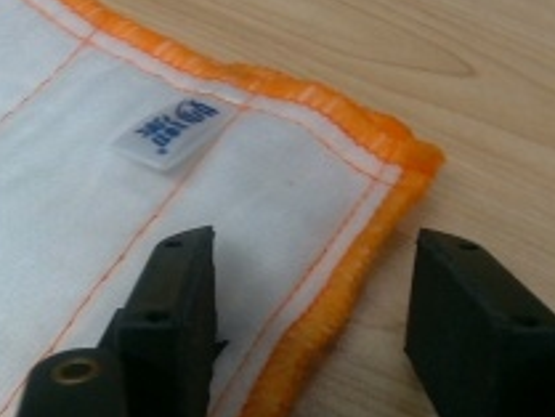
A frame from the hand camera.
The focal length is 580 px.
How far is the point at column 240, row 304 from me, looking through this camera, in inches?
4 inches
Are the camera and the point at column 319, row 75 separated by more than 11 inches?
No
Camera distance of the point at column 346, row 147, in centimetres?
13 centimetres
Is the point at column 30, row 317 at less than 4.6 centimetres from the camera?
No
